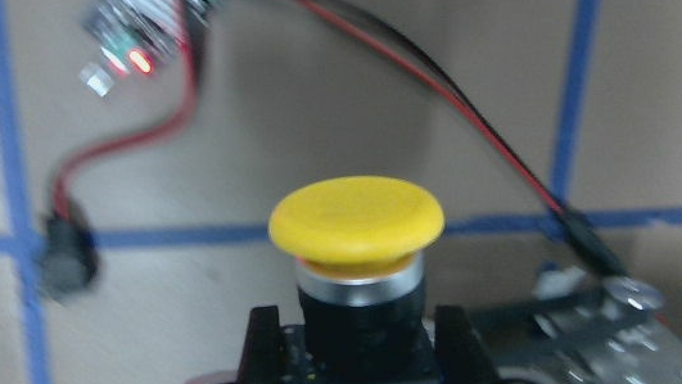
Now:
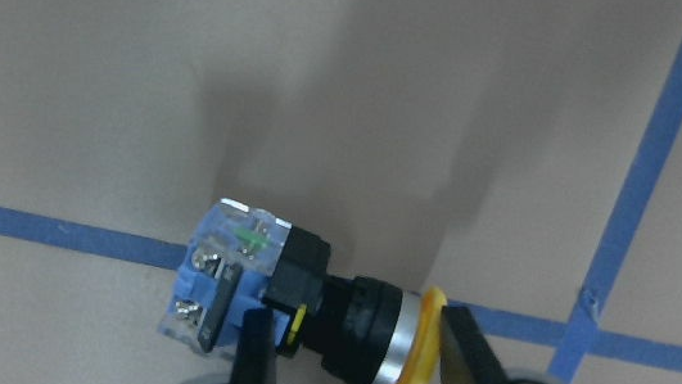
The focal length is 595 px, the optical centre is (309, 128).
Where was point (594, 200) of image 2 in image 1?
out of view
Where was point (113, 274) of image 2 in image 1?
out of view
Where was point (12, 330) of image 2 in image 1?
out of view
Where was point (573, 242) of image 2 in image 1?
out of view
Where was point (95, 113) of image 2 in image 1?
out of view
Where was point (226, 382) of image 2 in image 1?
on the gripper
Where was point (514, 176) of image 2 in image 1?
out of view
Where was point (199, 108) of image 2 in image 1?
out of view
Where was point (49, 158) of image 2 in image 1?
out of view
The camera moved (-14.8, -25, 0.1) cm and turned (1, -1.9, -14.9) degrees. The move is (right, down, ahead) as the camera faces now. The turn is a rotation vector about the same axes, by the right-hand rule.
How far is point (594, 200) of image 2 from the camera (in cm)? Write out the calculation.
In image 1: out of view, so can't triangulate
Estimated depth ≈ 19.0 cm
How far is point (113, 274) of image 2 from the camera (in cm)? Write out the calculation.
In image 1: out of view, so can't triangulate
Estimated depth ≈ 20.0 cm
